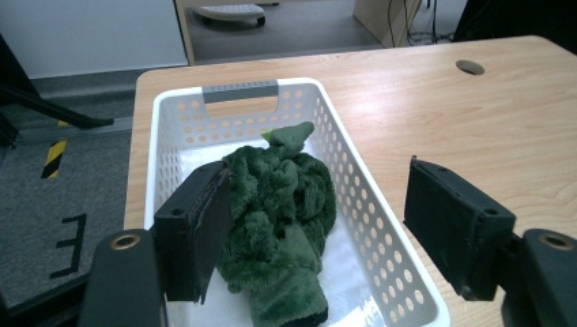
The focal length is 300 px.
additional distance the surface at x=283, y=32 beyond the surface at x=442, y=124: 1.337 m
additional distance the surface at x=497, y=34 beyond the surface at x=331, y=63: 0.631 m
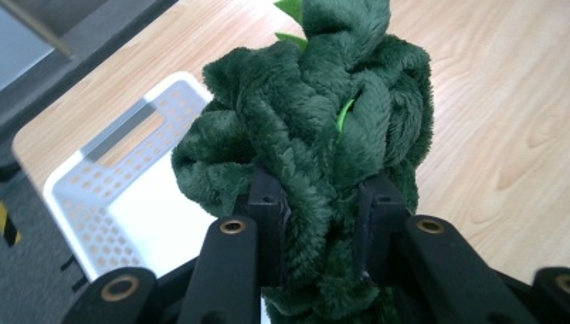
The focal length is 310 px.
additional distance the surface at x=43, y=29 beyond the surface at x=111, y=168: 0.818 m
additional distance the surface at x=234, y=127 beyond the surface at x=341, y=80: 0.021 m
